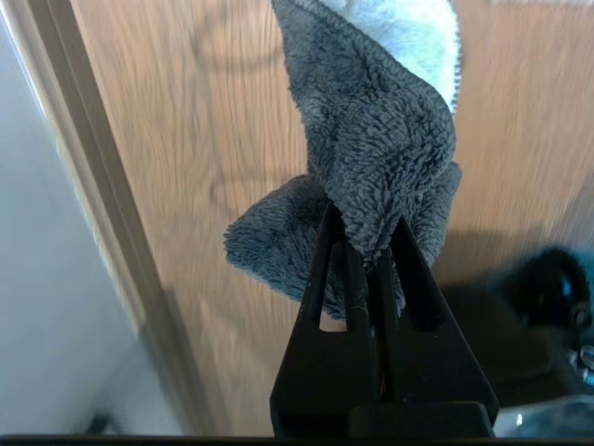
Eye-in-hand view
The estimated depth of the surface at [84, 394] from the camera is 49.3cm.
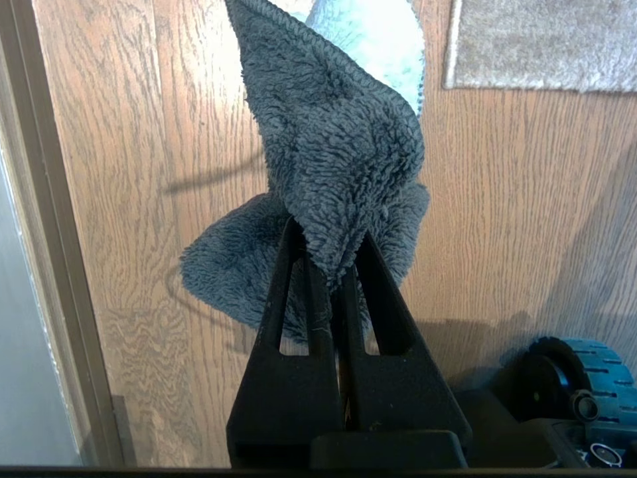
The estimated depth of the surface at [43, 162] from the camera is 41.9cm.
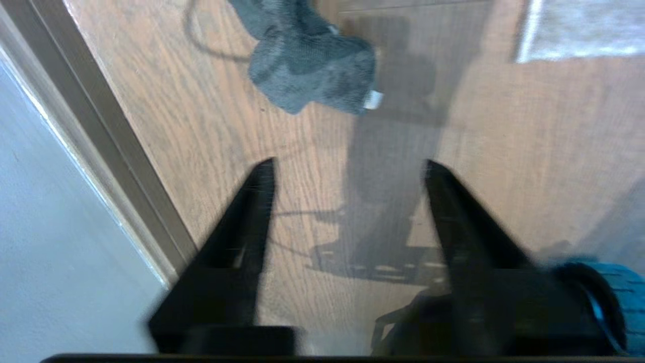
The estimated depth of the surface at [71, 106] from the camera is 29.4cm.
